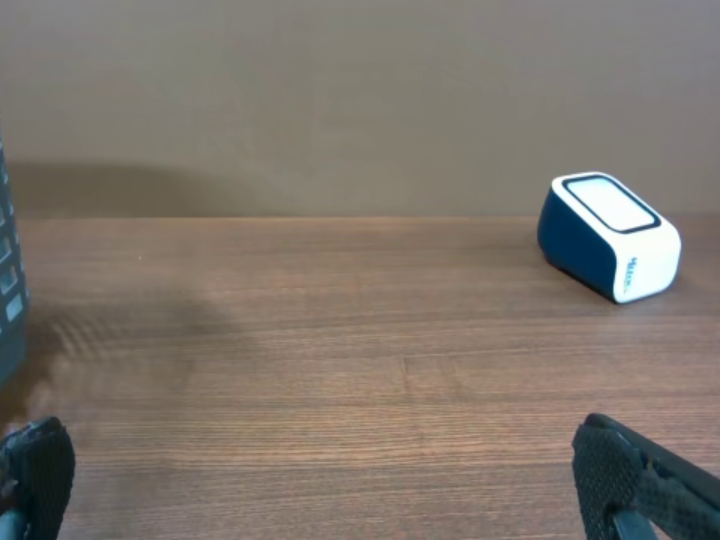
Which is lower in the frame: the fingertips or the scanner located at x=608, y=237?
the fingertips
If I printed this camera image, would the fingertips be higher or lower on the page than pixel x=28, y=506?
higher
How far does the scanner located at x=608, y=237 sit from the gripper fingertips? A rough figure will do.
0.43 meters
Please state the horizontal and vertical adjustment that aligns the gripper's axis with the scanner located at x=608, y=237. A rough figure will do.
right: 0.25 meters, then down: 0.09 meters
